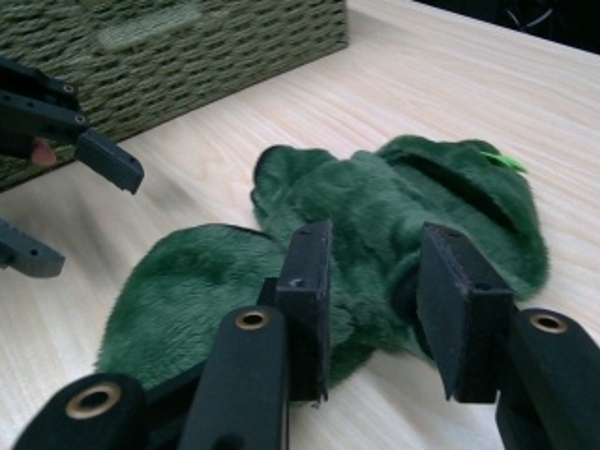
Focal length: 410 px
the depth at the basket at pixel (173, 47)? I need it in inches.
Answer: Approximately 13.7 in.
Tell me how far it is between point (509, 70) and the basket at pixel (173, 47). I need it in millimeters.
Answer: The distance is about 302 mm.
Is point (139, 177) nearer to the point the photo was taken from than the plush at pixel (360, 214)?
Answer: Nope
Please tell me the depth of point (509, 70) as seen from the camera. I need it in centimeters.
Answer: Roughly 36.7 cm.
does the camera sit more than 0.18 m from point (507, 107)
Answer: Yep
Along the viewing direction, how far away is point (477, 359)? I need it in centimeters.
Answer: Looks like 7.4 cm.
